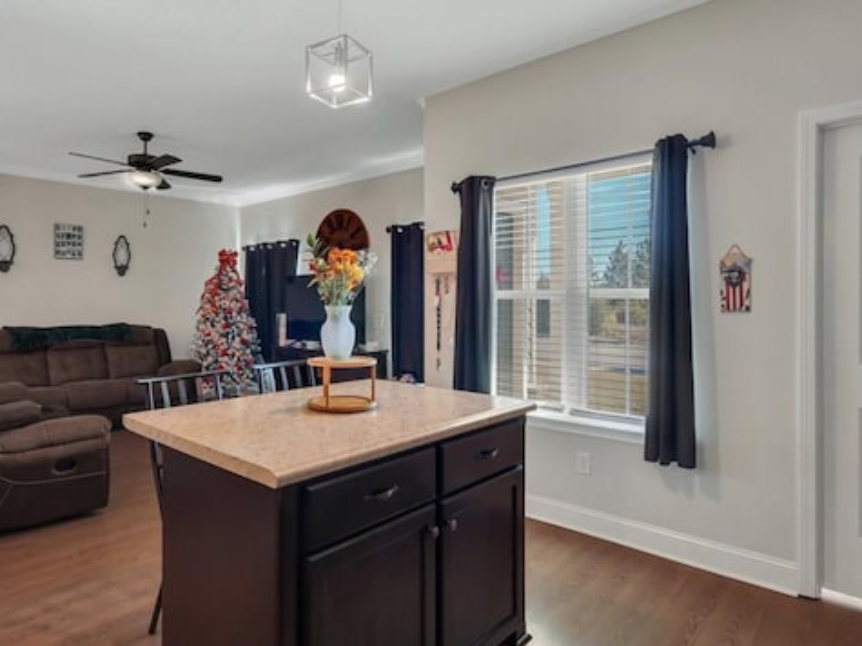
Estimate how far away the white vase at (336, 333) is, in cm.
208.2
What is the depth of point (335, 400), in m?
2.09
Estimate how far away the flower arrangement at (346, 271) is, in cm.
209.6
